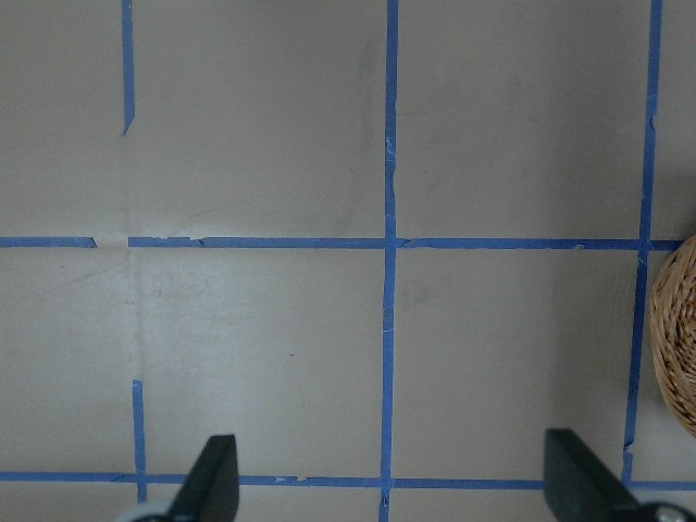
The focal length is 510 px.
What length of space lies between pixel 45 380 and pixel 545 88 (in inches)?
21.57

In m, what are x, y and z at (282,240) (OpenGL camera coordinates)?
(-0.063, 0.021, -0.474)

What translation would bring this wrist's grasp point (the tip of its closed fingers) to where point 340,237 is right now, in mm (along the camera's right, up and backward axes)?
(-20, 81, -312)

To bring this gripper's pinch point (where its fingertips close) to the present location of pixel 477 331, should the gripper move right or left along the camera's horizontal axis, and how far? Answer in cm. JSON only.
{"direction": "right", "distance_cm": 11.0}

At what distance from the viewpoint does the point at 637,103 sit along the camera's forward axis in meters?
0.452

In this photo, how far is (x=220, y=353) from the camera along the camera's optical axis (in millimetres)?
488

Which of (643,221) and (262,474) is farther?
(262,474)

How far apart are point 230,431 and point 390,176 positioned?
29.2 centimetres

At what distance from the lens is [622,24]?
44.5 centimetres

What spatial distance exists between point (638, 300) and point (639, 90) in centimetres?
19.2

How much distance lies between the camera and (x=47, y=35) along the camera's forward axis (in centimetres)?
45.6

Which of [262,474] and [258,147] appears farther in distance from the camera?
[262,474]

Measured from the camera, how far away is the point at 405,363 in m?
0.485

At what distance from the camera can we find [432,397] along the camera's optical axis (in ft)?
1.604

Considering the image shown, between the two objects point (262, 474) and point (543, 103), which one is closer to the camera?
point (543, 103)

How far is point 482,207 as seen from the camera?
46.6cm

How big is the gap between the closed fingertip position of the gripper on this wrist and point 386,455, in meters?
0.362

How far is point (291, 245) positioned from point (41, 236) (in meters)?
0.238

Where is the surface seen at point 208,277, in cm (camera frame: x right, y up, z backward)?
(-13.4, -1.4, -47.9)

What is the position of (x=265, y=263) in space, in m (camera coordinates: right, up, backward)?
(-0.079, -0.001, -0.476)

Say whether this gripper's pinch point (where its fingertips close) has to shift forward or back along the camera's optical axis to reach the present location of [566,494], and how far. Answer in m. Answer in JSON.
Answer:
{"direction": "back", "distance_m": 0.030}

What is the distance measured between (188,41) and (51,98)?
138 millimetres

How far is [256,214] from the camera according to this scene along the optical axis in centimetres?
47.1

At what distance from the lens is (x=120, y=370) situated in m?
0.491

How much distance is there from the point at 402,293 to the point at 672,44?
1.073ft
